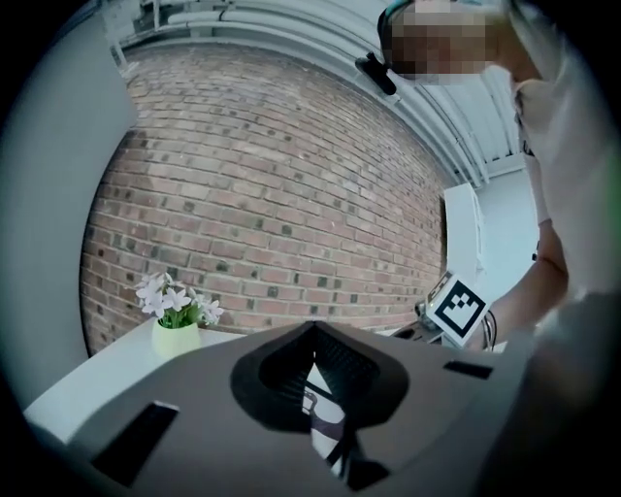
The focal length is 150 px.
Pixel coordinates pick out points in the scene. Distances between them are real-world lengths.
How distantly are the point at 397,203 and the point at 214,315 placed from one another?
3.464 feet

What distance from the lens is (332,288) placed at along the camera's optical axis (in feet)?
1.994

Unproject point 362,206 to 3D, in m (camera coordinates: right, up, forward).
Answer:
(0.263, 0.211, 0.696)

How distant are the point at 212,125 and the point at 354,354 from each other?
0.825m

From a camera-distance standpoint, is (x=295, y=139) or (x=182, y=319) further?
(x=295, y=139)

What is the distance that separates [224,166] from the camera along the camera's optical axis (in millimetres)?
469

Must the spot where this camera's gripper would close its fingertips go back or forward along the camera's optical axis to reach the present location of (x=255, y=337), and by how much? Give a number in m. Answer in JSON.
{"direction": "back", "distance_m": 0.029}

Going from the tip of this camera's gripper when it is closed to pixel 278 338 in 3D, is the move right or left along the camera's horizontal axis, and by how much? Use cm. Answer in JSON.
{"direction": "left", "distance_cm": 2.7}

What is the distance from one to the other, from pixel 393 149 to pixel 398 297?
1017 mm

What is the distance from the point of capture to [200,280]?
0.424m

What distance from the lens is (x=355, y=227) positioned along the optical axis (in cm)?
67.1

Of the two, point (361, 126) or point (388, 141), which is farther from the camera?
point (388, 141)

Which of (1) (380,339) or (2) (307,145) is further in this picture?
(2) (307,145)

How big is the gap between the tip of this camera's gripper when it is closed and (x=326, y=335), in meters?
0.020

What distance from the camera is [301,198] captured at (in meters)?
0.577

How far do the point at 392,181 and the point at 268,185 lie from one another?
2.505 ft

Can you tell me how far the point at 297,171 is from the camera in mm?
578

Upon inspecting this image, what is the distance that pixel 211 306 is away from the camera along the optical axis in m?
0.388

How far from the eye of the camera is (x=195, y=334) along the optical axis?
0.956 feet

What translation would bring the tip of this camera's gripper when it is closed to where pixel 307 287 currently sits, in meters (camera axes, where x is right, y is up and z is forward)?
(-0.020, -0.104, 0.457)

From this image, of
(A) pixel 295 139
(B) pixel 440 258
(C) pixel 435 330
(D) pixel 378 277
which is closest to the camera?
(C) pixel 435 330

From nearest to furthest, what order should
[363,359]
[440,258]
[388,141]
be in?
1. [363,359]
2. [388,141]
3. [440,258]

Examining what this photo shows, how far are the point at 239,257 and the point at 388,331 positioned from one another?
0.852 m

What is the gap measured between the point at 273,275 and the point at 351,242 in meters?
0.376

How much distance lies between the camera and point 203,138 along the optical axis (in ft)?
1.424

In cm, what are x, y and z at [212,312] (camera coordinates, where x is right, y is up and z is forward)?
(-29.8, -19.5, 37.6)

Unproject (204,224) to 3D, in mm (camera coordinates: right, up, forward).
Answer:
(-367, 82, 440)
